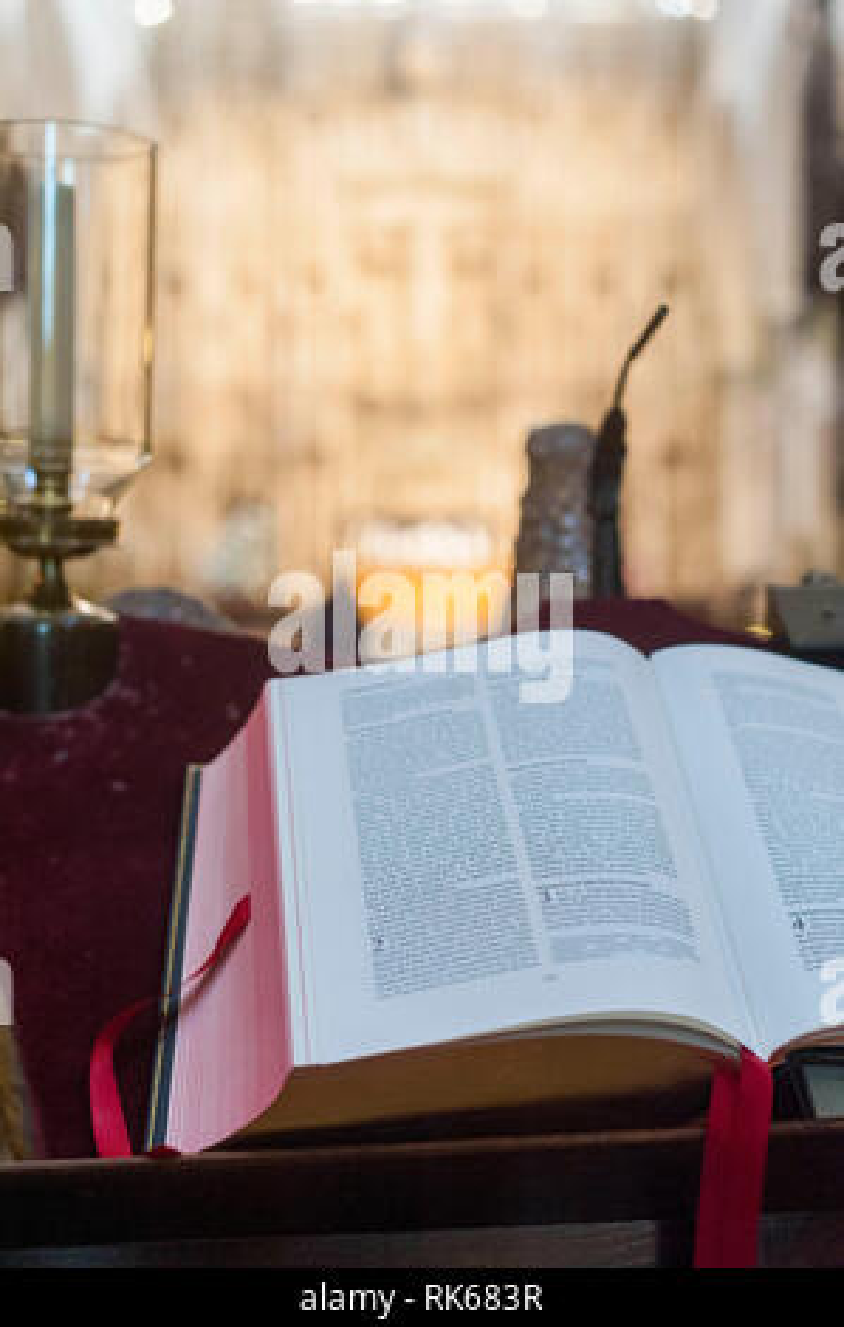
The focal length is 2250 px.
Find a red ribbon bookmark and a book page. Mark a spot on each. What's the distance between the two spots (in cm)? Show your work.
Red ribbon bookmark: at (117, 1029), depth ≈ 120.2 cm
Book page: at (492, 859), depth ≈ 112.6 cm
Offset across the image ≈ 22.1 cm
Depth offset = 120.2 - 112.6 = 7.6 cm
Straight-line distance = √(offset across the image² + depth offset²) = √(22.1² + 7.6²) = 23.4 cm
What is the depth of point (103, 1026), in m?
1.248
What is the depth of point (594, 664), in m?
1.276
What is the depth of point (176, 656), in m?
1.604
